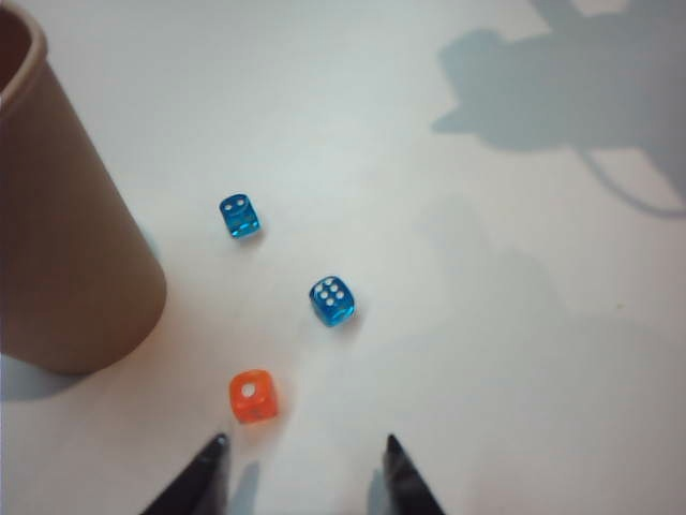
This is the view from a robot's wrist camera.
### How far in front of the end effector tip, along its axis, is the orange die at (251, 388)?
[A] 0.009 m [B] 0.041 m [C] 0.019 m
[B] 0.041 m

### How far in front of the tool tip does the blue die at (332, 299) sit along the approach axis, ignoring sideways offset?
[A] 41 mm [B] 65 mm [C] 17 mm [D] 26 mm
[B] 65 mm

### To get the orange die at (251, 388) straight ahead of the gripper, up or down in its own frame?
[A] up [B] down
[B] down

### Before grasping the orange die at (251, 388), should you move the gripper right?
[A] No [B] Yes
[A] No

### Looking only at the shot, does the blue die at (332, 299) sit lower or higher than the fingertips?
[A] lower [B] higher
[B] higher

